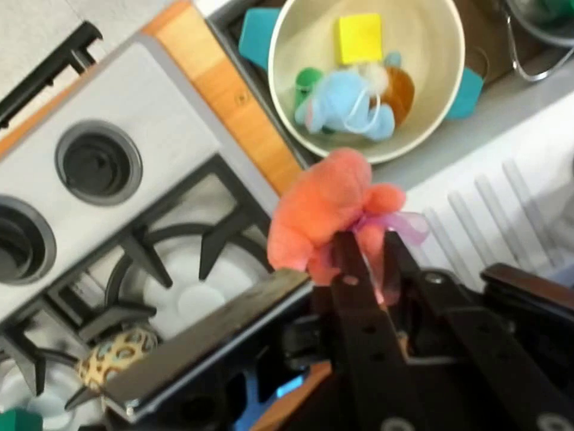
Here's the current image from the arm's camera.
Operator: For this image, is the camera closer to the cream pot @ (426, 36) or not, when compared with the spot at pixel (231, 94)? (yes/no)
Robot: No
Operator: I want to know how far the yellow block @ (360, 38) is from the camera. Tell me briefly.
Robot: Around 29.5 centimeters.
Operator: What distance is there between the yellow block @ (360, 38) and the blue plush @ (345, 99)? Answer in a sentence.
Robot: The distance is about 6.0 centimeters.
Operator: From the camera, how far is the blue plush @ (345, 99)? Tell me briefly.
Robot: About 26.5 centimeters.
